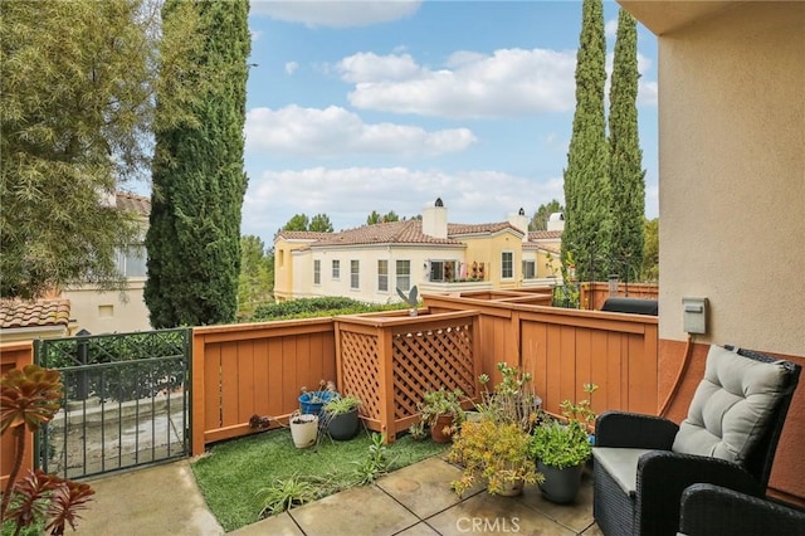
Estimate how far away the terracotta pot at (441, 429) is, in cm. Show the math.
Edges: (441, 414), (441, 443)
Real size ≈ 26.0 cm
Size in pixels = 443 − 414 = 29 px
Focal length ≈ 400 px
Depth = focal length × real size / size in pixels = 400 × 26.0 / 29 = 358.6 cm
